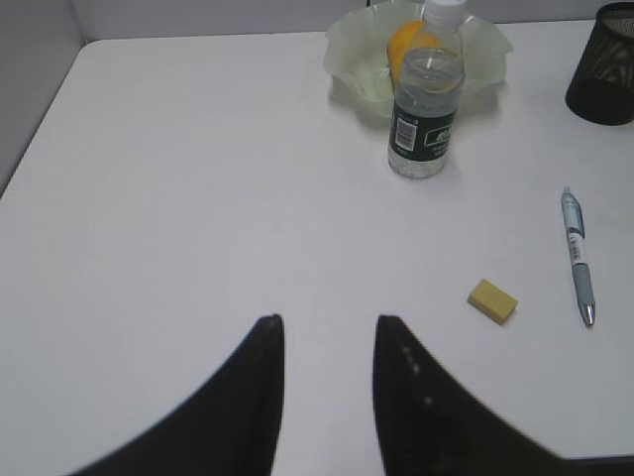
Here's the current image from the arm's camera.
open gripper how much for the eraser? (in inches) Just the number.
Answer: 0.9
The bottle — depth? (in inches) Just the number.
Answer: 16.2
